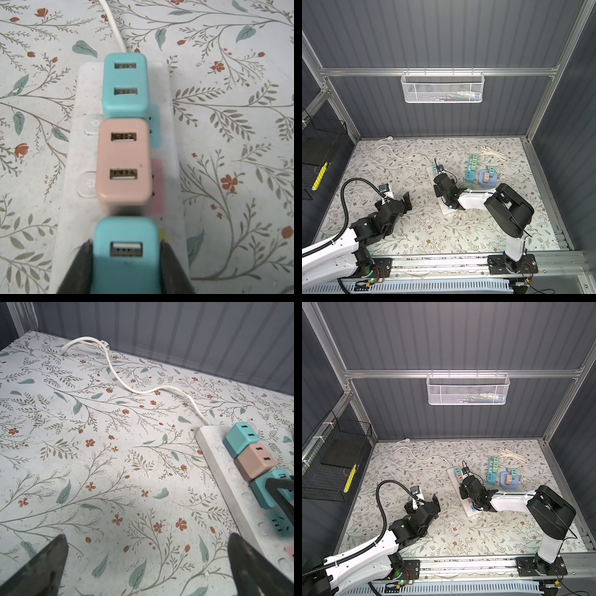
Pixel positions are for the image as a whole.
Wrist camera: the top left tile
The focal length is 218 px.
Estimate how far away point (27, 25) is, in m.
0.256
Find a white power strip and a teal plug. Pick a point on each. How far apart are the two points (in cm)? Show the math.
White power strip: pixel (73, 220), depth ~ 13.4 cm
Teal plug: pixel (125, 278), depth ~ 8.0 cm
Gap in the image plane ~ 3.2 cm
Depth gap = 13.4 - 8.0 = 5.4 cm
Total distance = sqrt(gap in the image plane**2 + depth gap**2) = sqrt(3.2**2 + 5.4**2) = 6.3 cm
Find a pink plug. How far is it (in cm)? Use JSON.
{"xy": [123, 163], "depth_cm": 10.1}
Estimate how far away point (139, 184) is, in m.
0.097
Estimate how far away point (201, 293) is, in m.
0.141
